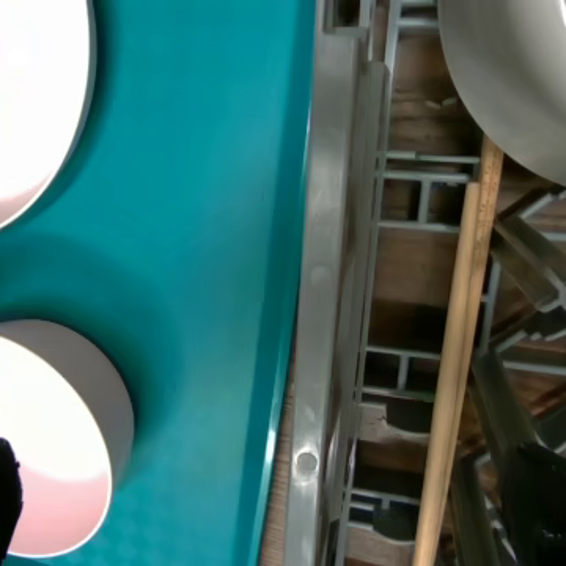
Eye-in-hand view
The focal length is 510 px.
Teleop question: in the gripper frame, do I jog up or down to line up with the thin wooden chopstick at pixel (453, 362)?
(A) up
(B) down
(B) down

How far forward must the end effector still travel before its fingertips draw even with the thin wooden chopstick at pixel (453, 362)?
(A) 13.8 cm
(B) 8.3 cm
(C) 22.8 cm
(B) 8.3 cm

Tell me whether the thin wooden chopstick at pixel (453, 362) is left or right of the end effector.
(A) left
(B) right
(B) right

